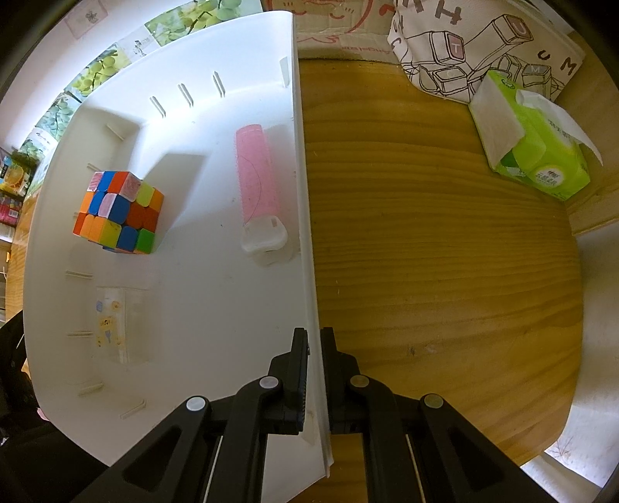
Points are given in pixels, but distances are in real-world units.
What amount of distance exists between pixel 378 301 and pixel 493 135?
19.2 centimetres

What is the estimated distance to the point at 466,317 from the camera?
15.5cm

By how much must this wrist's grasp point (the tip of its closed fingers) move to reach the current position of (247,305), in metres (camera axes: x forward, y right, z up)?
(0.030, -0.046, 0.014)

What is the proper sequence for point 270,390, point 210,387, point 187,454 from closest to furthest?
1. point 187,454
2. point 270,390
3. point 210,387

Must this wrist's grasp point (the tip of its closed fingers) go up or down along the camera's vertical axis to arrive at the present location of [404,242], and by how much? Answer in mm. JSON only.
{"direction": "up", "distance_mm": 58}

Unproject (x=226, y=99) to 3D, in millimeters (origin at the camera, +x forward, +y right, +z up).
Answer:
(186, -89, 178)

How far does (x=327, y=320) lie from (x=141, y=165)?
0.238m

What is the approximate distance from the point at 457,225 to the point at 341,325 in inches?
4.77

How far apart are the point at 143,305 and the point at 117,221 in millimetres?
73

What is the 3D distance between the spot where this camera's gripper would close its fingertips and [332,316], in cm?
3.4

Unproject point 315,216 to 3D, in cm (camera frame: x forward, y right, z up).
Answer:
(16.9, 0.2, 4.1)

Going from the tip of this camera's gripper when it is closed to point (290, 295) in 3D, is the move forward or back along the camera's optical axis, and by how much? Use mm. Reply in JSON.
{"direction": "forward", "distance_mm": 29}

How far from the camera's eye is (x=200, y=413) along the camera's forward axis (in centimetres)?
5.8

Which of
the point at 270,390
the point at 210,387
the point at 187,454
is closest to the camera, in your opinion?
the point at 187,454

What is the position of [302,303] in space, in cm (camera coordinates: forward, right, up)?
(15.7, -0.7, -2.0)

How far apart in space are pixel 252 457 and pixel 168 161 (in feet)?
0.779

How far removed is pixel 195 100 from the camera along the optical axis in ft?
0.596

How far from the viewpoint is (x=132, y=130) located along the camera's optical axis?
0.187 meters

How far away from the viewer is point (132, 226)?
14.3 centimetres

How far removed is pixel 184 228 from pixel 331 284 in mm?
123

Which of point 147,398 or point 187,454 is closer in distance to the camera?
point 187,454

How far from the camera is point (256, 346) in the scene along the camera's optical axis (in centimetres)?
15.5

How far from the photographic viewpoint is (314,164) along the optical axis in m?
0.175

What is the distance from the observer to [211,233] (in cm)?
16.7

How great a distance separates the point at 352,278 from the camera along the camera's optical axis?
163 mm

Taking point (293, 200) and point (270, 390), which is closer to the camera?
point (270, 390)

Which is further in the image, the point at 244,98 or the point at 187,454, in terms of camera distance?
the point at 244,98
